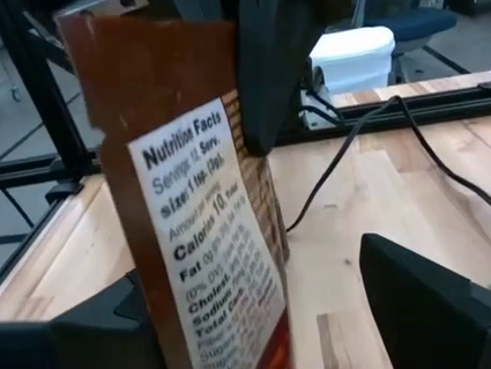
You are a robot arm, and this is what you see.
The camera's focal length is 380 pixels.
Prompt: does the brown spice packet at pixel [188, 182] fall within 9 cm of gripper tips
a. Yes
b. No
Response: a

